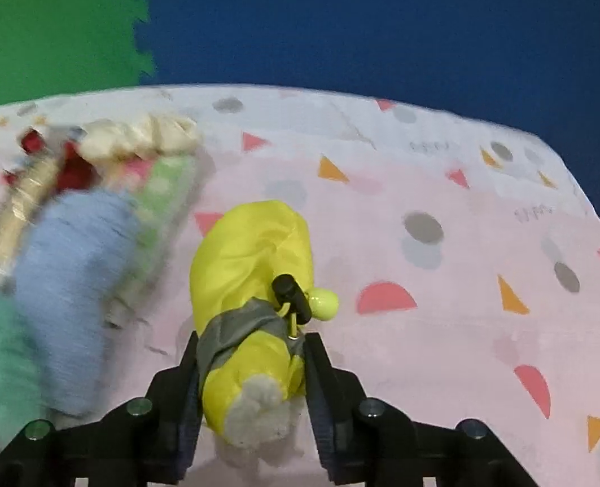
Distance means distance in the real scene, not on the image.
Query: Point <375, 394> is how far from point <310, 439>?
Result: Around 3.8 cm, point to point.
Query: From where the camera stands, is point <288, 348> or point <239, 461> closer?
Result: It's point <288, 348>.
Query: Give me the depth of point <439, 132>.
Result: Depth: 34.3 cm.
